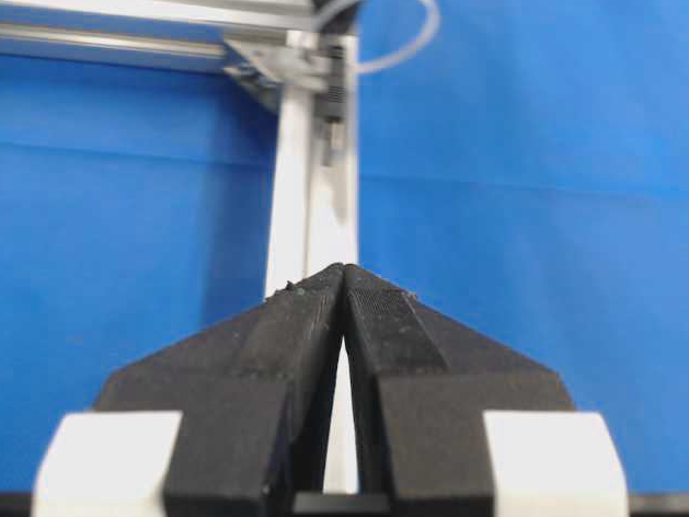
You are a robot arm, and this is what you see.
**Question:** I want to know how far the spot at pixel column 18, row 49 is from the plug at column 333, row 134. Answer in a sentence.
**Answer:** It's about 160 mm.

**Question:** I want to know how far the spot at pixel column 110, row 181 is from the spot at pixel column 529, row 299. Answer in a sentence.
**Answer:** It's about 174 mm.

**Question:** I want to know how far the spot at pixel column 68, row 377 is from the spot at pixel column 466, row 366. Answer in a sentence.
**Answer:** It's about 184 mm.

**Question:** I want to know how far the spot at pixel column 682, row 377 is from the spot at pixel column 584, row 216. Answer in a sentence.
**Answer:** It's about 80 mm.

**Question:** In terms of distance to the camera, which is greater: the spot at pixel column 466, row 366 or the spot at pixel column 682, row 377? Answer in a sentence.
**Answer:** The spot at pixel column 682, row 377 is deeper.

